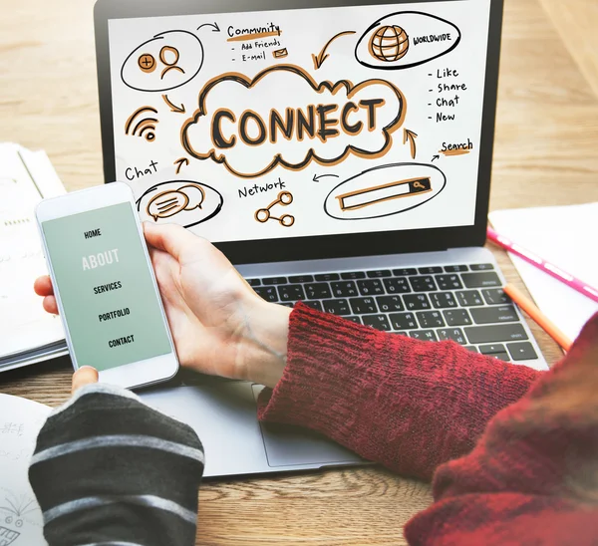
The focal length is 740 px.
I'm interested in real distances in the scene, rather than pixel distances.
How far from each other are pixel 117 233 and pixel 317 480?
0.26 metres

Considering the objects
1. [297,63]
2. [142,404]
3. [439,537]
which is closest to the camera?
[439,537]

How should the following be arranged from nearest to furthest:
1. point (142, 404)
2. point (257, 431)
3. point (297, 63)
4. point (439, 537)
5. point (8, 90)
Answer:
point (439, 537), point (142, 404), point (257, 431), point (297, 63), point (8, 90)

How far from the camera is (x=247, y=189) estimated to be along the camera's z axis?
0.71m

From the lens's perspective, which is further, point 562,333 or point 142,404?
point 562,333

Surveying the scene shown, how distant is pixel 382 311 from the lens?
0.67 metres

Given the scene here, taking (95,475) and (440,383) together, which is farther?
(440,383)

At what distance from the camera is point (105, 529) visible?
1.48ft

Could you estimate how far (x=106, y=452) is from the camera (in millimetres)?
472

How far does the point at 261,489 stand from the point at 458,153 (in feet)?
1.23

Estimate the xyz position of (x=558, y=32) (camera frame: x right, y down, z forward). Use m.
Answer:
(0.35, -0.33, 1.00)

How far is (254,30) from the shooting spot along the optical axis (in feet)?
2.24

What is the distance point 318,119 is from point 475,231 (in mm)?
193

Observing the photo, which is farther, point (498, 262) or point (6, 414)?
point (498, 262)

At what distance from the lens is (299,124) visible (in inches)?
27.7

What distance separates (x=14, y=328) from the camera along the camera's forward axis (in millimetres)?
632

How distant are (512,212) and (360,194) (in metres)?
0.20

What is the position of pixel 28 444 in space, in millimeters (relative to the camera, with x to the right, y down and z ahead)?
(-202, 128, 549)

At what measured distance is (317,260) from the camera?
0.72 m

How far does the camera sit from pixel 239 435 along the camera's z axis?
581 mm

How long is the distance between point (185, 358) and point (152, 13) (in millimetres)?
314

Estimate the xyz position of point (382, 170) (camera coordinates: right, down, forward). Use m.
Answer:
(0.08, -0.10, 0.72)

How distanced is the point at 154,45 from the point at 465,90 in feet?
0.97
